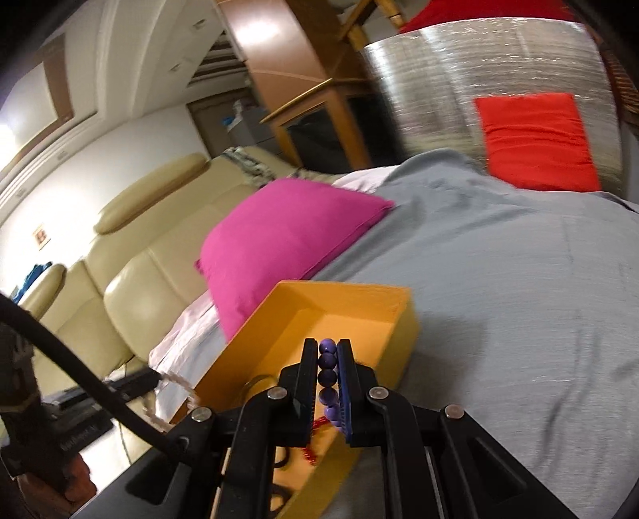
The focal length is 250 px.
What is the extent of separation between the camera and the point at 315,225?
0.433m

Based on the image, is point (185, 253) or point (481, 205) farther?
point (185, 253)

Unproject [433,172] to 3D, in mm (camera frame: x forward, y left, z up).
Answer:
(529, -276, 273)

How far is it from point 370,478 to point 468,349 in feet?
0.530

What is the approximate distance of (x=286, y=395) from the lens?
77mm

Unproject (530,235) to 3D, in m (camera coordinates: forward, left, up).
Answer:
(0.299, -0.349, 0.077)

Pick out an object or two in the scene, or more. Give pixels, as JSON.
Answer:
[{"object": "purple beaded bracelet", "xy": [328, 375]}]

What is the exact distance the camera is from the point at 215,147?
3841 mm

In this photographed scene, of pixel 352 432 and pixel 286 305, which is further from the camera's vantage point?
pixel 286 305

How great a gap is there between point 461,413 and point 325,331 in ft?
0.867

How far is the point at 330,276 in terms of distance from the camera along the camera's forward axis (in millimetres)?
423

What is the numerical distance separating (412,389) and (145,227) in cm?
86.9

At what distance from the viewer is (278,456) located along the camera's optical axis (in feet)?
0.657

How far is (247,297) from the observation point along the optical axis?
37.7 cm

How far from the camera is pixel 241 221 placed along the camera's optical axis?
0.503 metres

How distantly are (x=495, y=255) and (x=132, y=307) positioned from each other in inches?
33.69

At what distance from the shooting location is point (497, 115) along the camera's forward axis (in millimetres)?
517

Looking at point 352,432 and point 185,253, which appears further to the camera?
point 185,253
